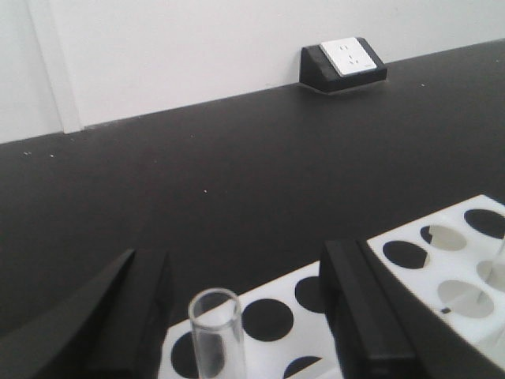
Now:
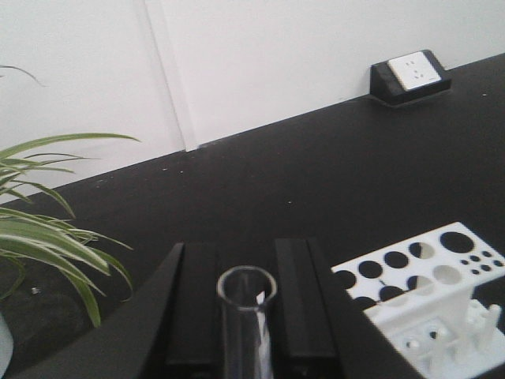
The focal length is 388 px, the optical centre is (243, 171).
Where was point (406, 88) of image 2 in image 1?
[341, 73]
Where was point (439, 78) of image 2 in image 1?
[374, 66]
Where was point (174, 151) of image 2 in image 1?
[47, 133]
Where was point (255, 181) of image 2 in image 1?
[156, 168]
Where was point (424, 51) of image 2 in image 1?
[358, 38]
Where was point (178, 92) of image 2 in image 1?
[53, 49]
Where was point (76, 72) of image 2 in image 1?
out of view
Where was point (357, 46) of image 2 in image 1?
[286, 22]
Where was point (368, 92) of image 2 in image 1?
[298, 79]
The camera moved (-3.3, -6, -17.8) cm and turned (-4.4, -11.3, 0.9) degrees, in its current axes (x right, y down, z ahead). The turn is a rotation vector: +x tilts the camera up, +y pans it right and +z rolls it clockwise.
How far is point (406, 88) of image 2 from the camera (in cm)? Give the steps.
In image 1: (341, 73)
Lens distortion: small
With the camera's turn undone = (341, 73) rotated by (4.4, 11.3, -0.9) degrees = (429, 29)
Parallax in y = 29 − 88 = -59 px
Pixels from centre = 29 − 171 = -142 px
Depth = (focal length × move down − pixels from centre × move ahead) ÷ parallax = (388 × (-6) − (-142) × (-17.8)) ÷ (-59) = (-2328 − 2527.6) ÷ (-59) = -4855.6 ÷ (-59) = 82.3 cm
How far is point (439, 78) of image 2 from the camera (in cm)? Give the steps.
In image 1: (374, 66)
Lens distortion: small
With the camera's turn undone = (374, 66) rotated by (4.4, 11.3, -0.9) degrees = (469, 19)
Parallax in y = 19 − 78 = -59 px
Pixels from centre = 19 − 171 = -152 px
Depth = (focal length × move down − pixels from centre × move ahead) ÷ parallax = (388 × (-6) − (-152) × (-17.8)) ÷ (-59) = (-2328 − 2705.6) ÷ (-59) = -5033.6 ÷ (-59) = 85.3 cm
